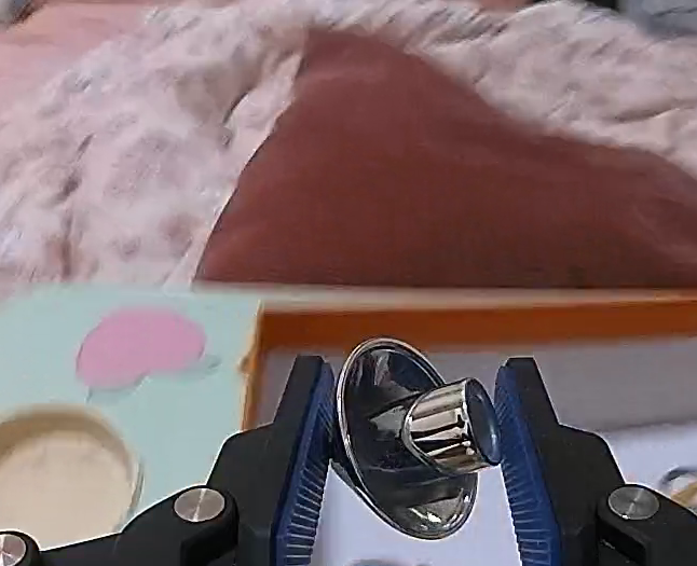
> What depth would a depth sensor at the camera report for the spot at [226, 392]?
Around 10.6 in.
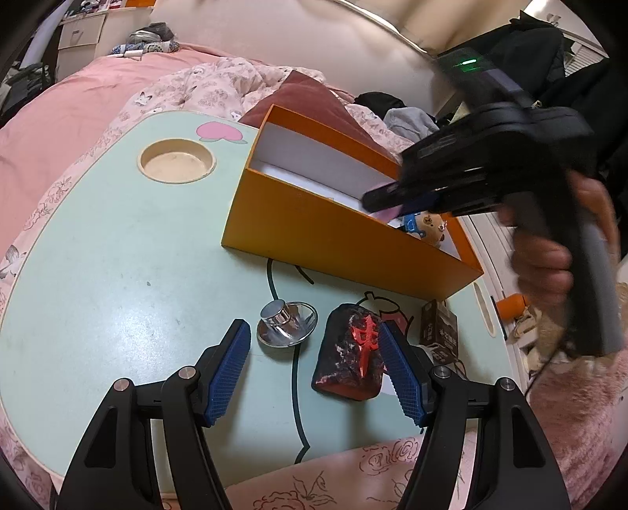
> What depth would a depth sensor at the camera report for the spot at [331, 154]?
Around 9.1 in.
